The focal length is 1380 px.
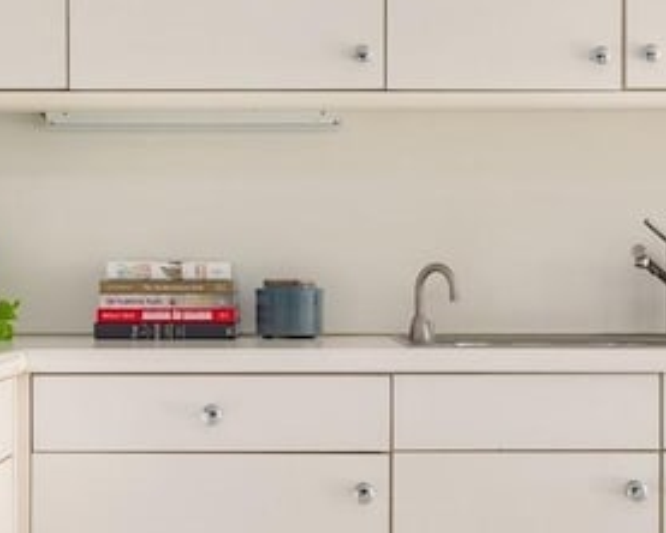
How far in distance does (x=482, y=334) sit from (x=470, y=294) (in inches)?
3.6

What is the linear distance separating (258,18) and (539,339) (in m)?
0.84

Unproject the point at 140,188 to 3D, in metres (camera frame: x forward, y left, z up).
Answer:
(2.95, 0.40, 0.16)

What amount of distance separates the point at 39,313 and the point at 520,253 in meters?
1.01

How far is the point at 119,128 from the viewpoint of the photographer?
289 cm

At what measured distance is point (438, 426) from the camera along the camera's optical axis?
2.38m

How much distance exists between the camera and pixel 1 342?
2.63 m

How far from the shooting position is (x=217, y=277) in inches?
108

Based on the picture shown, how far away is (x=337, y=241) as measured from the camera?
292cm

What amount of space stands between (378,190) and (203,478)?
2.63 ft

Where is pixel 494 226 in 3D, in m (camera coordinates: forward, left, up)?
(2.90, -0.34, 0.08)

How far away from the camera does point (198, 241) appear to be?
9.64 feet

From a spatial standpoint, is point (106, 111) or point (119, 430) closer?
point (119, 430)

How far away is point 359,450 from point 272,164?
0.78 m

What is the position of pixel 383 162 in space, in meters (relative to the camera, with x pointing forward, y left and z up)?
(2.92, -0.11, 0.22)

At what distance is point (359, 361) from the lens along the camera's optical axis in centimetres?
238

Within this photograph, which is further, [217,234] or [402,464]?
[217,234]

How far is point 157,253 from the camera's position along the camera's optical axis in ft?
9.66

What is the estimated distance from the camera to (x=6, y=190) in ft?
9.73

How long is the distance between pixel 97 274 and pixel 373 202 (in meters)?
0.60
